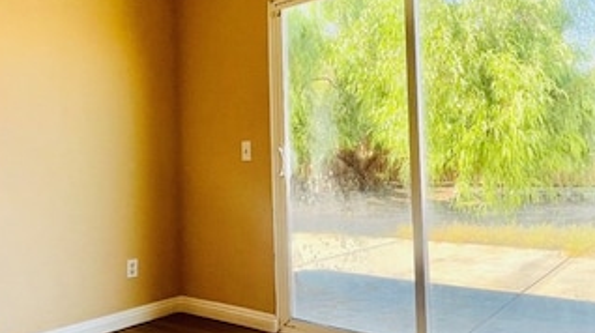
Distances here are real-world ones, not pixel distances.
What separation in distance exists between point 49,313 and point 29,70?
53.6 inches

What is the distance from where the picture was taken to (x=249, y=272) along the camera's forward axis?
10.5ft

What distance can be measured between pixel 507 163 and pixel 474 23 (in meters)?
0.69

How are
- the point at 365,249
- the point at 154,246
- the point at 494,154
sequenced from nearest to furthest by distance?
the point at 494,154
the point at 365,249
the point at 154,246

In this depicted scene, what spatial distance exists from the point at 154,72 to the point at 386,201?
6.20 feet

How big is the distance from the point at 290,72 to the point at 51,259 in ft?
5.72

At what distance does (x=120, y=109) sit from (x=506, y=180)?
2396 millimetres

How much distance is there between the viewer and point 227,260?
332cm

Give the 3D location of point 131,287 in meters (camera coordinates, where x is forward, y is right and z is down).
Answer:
(3.35, -1.05, 0.77)

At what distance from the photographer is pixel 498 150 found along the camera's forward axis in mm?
2231

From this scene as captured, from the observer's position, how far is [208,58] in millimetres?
3410

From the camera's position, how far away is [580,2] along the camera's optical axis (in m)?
1.98

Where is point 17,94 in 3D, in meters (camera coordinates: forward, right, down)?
(2.82, -1.50, -0.40)

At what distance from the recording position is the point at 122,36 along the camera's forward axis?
3.31 meters

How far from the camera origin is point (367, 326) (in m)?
2.73

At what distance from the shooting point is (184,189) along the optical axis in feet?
11.8

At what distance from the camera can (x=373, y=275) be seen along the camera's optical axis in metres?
2.75

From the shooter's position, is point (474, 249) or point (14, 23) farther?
point (14, 23)

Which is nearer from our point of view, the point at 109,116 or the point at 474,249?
the point at 474,249

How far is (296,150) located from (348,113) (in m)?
0.44

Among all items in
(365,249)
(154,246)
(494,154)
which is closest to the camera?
(494,154)

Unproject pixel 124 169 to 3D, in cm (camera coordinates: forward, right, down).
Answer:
(332, -110, 1)

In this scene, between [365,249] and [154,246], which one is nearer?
[365,249]
